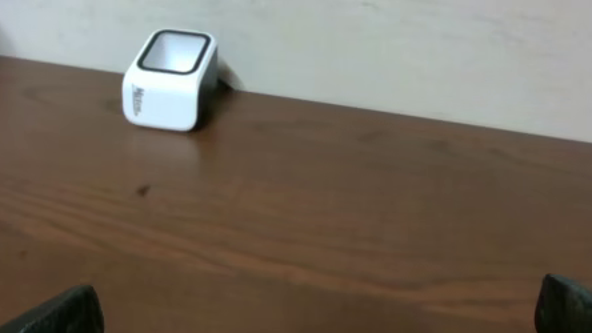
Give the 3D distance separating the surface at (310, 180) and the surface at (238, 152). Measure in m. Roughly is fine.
Around 0.09 meters, point to point.

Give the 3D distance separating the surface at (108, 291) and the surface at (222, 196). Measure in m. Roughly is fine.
Around 0.13 meters, point to point.

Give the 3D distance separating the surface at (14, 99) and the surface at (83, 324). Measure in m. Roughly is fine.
Around 0.57 meters, point to point.

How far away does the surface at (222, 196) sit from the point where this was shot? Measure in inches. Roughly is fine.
Close to 16 inches.

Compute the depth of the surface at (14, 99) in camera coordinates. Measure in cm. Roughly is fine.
Its depth is about 55 centimeters.

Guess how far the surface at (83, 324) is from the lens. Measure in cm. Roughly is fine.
I'd say 9 centimeters.

